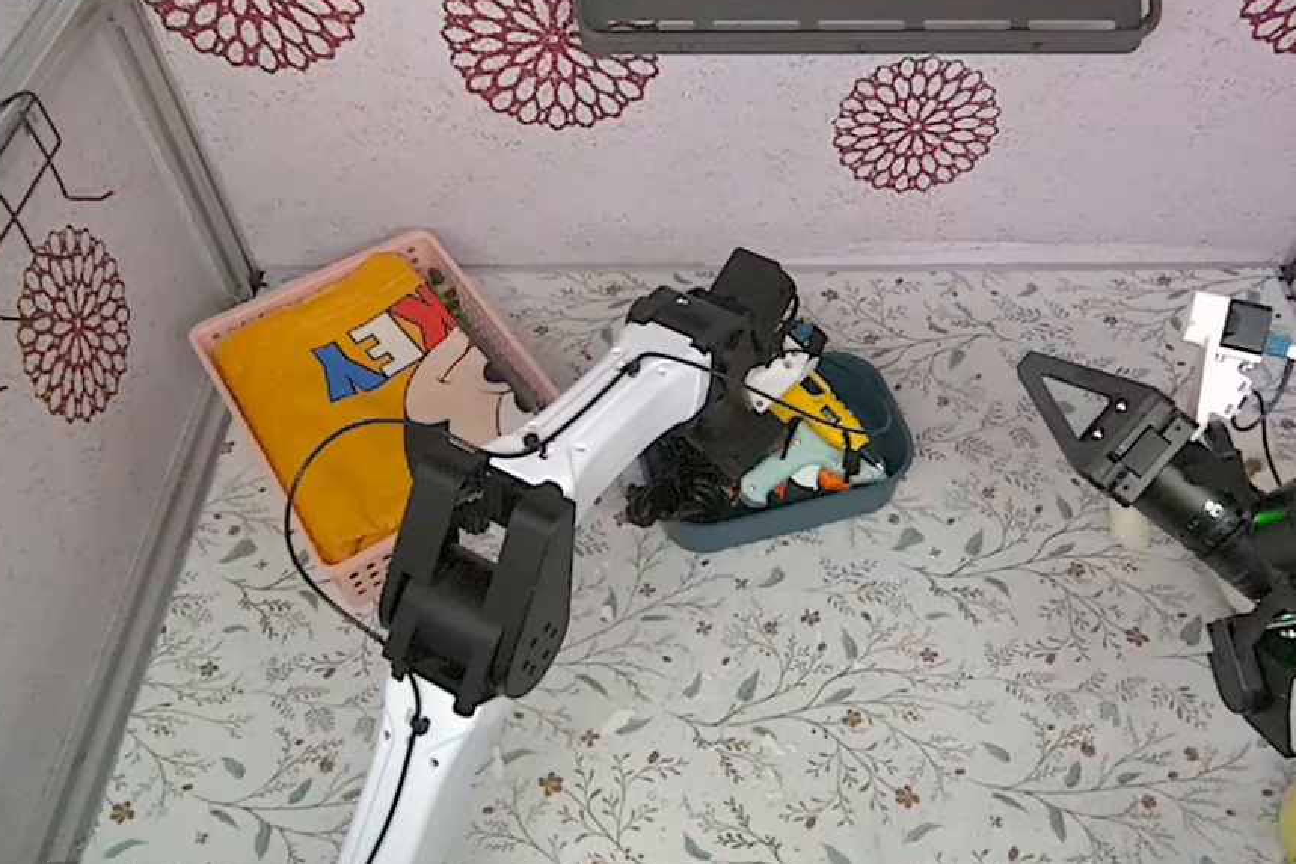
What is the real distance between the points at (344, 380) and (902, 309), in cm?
57.7
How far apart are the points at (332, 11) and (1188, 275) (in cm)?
93.4
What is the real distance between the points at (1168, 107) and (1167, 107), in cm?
0.2
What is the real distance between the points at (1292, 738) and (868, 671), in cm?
38.1
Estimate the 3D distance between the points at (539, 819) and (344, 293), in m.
0.556
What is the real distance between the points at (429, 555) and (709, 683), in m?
0.380
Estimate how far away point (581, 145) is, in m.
1.164
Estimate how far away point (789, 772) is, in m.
0.888
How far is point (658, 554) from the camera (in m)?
1.019
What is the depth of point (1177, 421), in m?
0.650
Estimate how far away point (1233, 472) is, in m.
0.647
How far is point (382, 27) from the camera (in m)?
1.054
